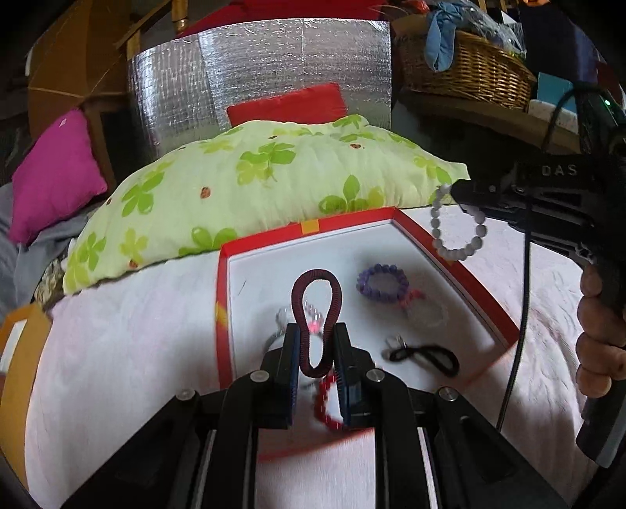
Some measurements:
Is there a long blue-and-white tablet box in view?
No.
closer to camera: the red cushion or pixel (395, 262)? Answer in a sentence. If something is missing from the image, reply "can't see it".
Weighing the red cushion against pixel (395, 262) for camera distance, the nearer is pixel (395, 262).
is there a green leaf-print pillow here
Yes.
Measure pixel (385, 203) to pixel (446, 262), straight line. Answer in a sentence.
The direct distance between pixel (385, 203) and pixel (446, 262) works out to 16.7 cm.
